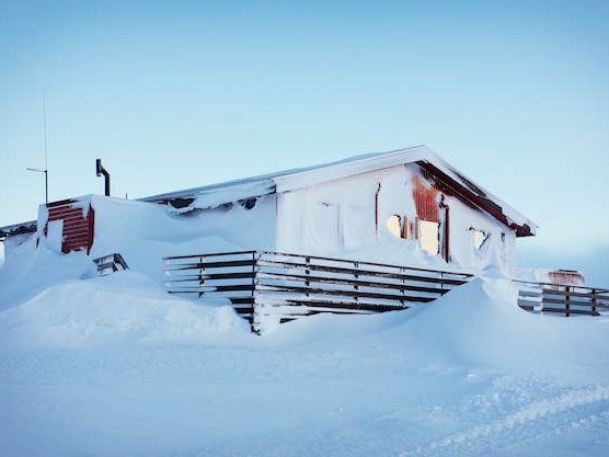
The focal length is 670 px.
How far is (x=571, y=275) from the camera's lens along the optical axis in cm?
2967

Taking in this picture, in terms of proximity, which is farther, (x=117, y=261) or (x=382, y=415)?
(x=117, y=261)

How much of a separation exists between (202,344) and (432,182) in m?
13.8

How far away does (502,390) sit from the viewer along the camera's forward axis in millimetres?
10032

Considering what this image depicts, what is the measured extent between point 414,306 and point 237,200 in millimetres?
6274

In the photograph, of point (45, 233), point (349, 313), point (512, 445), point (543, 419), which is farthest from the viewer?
point (45, 233)

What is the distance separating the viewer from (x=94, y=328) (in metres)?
13.9

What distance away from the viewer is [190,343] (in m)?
13.7

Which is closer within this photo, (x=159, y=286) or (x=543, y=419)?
(x=543, y=419)

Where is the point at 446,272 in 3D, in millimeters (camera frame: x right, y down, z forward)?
(4251, 1313, 19961)

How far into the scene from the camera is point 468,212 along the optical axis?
26.4 metres

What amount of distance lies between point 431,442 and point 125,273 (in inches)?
472

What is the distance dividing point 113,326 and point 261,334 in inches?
125

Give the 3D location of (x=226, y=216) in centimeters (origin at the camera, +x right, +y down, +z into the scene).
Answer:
(-253, -39, 2164)

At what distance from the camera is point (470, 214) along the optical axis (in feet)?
86.7

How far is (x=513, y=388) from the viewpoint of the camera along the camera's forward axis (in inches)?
401

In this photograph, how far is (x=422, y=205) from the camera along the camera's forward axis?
2446cm

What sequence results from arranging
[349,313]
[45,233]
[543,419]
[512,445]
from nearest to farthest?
1. [512,445]
2. [543,419]
3. [349,313]
4. [45,233]

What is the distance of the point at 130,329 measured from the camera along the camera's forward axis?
14.1 metres

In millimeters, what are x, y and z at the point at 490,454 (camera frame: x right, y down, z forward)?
(1902, 2312, 6819)

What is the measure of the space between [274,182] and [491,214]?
38.4 feet

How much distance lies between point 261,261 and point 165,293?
2834 millimetres

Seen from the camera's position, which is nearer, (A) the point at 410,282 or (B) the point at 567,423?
(B) the point at 567,423
